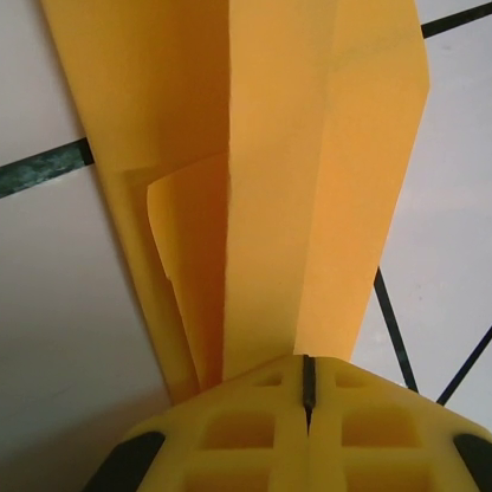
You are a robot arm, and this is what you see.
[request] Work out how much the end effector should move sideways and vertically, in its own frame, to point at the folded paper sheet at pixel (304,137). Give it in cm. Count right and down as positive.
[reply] (-0.1, -4.4)
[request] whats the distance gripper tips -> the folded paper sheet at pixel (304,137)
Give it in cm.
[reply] 4.9
